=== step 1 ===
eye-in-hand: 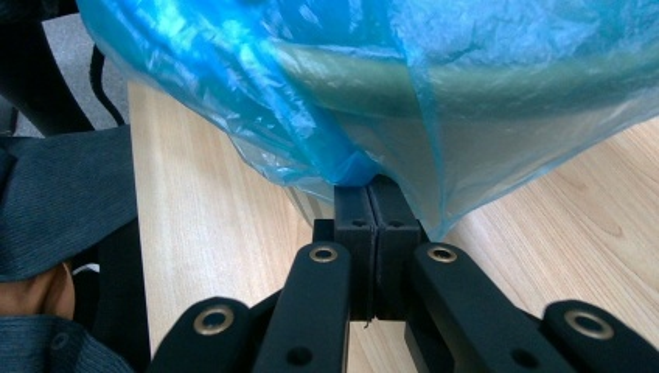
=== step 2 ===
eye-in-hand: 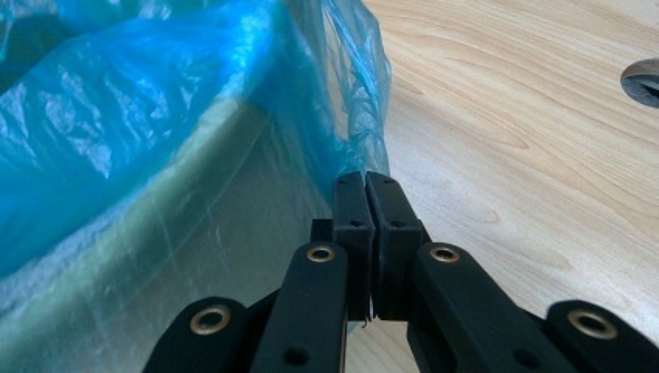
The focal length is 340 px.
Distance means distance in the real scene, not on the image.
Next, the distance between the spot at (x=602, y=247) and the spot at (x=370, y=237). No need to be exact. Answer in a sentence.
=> Between the spot at (x=602, y=247) and the spot at (x=370, y=237), the distance is 22 cm.
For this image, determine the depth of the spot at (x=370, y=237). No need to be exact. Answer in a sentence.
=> Relative to the camera, the spot at (x=370, y=237) sits at a depth of 8 cm.
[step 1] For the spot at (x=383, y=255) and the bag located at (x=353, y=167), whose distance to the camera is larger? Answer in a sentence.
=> Between the spot at (x=383, y=255) and the bag located at (x=353, y=167), the object deeper in the scene is the bag located at (x=353, y=167).
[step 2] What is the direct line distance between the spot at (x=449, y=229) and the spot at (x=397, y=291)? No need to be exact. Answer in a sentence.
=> Measured in 3D, the distance from the spot at (x=449, y=229) to the spot at (x=397, y=291) is 18 cm.
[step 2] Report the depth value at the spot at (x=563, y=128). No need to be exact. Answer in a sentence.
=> The spot at (x=563, y=128) sits 26 cm from the camera.
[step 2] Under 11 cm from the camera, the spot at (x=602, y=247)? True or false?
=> false
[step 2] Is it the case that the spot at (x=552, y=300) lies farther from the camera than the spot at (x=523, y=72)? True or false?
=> false
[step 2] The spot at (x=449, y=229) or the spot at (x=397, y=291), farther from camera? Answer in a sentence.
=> Depth comparison of the spot at (x=449, y=229) and the spot at (x=397, y=291): the farther is the spot at (x=449, y=229).
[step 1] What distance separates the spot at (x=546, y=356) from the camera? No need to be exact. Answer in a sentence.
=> The spot at (x=546, y=356) is at a depth of 5 cm.
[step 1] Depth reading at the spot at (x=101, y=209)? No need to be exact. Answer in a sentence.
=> The z-distance from the camera to the spot at (x=101, y=209) is 30 cm.
